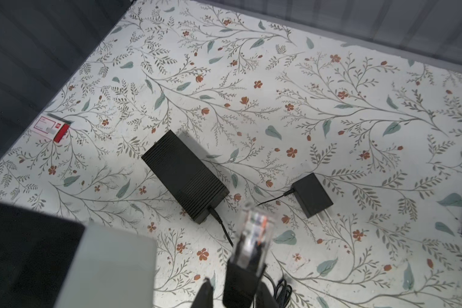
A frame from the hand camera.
[request] To get the plug out of the picture by the longest sideways route, do I slide it left or right?
a. left b. right
[reply] a
[request] Scanning this image right to left, as in Arabic, would you reach the plug after or before the centre?
a. after b. before
[reply] b
